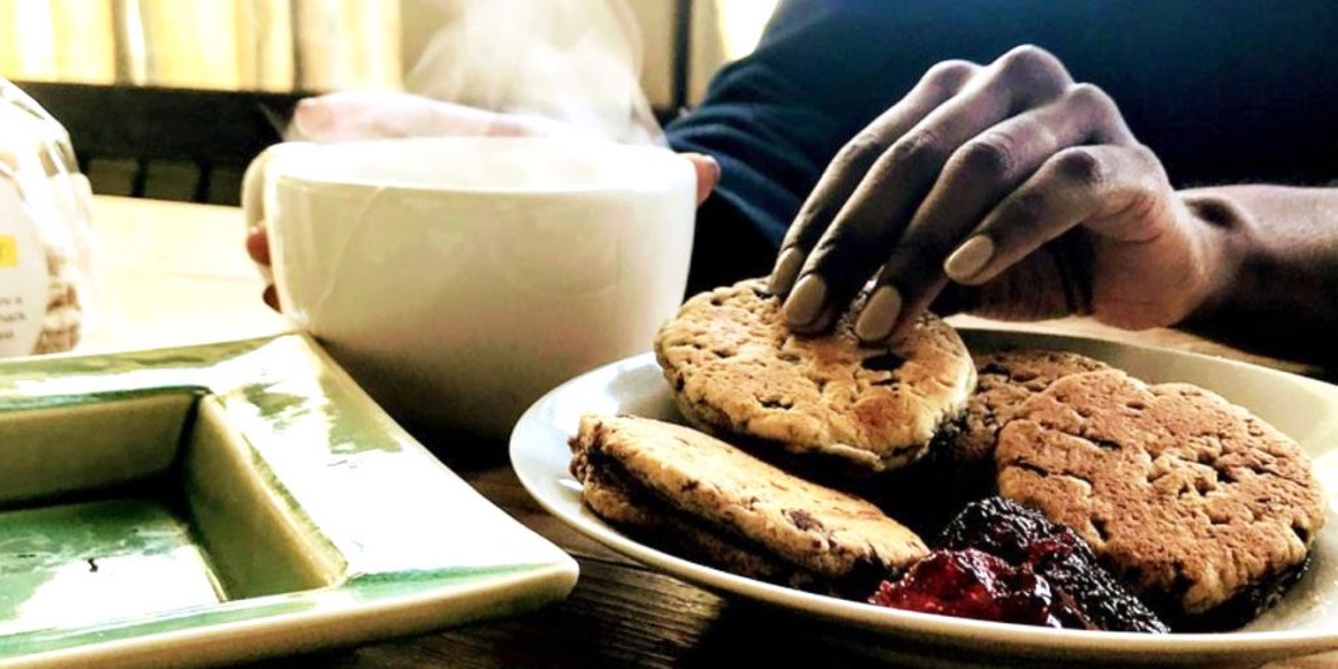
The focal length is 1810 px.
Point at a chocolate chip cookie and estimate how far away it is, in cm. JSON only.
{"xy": [733, 507], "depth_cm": 35.9}
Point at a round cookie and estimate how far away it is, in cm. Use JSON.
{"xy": [812, 379], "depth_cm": 41.7}
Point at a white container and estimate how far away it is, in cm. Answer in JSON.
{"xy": [477, 263], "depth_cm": 46.0}
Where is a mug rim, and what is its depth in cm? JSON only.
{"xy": [623, 179], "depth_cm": 53.0}
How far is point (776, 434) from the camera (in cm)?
39.7
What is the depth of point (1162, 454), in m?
0.400
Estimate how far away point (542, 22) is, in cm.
66.3
